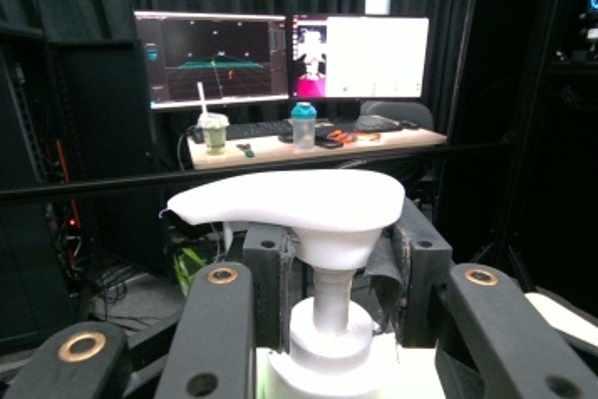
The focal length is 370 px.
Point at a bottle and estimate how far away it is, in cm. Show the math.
Pixel: (304, 113)
Edges: (304, 103), (304, 148)
Span in the image = 148 - 103 = 45 px
Real span ≈ 15.6 cm
Distance from the camera = focal length × real span / span in the image = 370 × 15.6 / 45 = 128.3 cm
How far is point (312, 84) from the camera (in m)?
1.597
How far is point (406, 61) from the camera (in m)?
1.588
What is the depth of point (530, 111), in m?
1.280
